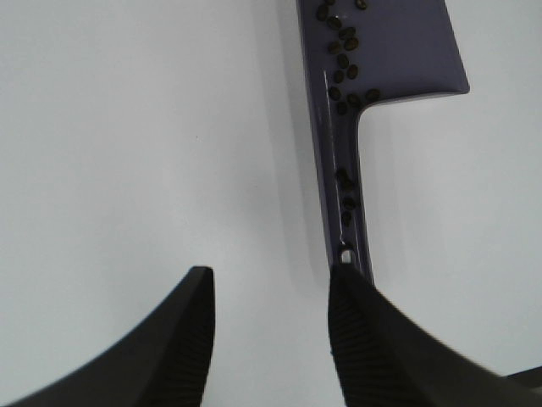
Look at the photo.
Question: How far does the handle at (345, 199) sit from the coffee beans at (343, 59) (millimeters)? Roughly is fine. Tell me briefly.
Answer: The coffee beans at (343, 59) and the handle at (345, 199) are 104 millimetres apart.

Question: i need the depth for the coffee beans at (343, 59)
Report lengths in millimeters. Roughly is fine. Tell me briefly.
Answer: From the lens, the coffee beans at (343, 59) is about 311 millimetres away.

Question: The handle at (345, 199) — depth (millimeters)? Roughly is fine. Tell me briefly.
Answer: In camera coordinates, the handle at (345, 199) has a depth of 317 millimetres.

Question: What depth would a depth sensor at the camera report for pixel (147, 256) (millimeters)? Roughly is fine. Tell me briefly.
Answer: From the lens, pixel (147, 256) is about 318 millimetres away.

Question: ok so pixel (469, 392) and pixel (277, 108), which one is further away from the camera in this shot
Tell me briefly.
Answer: Depth comparison of pixel (469, 392) and pixel (277, 108): the farther is pixel (277, 108).

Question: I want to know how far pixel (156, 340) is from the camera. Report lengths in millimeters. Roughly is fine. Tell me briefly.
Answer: The z-distance from the camera to pixel (156, 340) is 79 millimetres.

